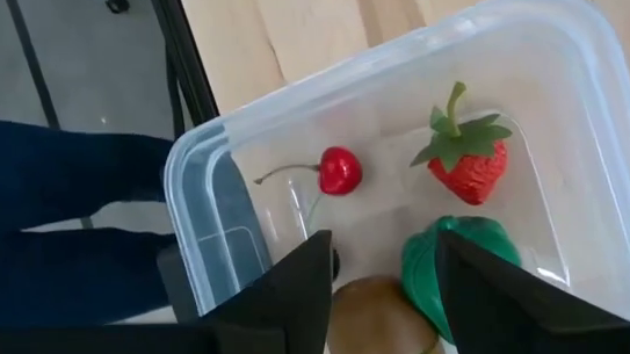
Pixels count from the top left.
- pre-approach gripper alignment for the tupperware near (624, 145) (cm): 6.1 right, 2.9 up
